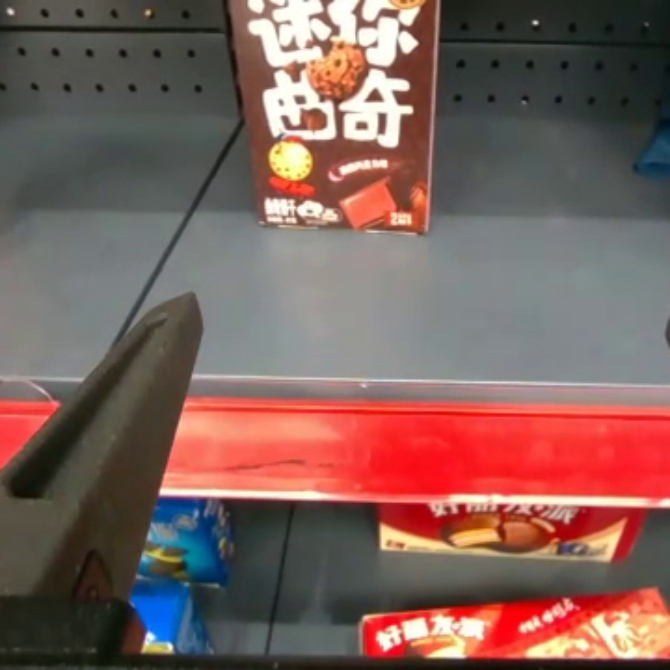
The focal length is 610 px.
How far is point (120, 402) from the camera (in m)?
0.092
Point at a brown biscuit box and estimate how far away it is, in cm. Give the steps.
Position in the image: (334, 54)
Endpoints: (244, 116), (432, 116)
Size in the image = 432 − 244 = 188 px
Actual size ≈ 9.2 cm
Distance from the camera = focal length × actual size / size in the image = 610 × 9.2 / 188 = 29.9 cm
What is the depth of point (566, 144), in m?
0.429
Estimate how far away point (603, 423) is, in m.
0.227
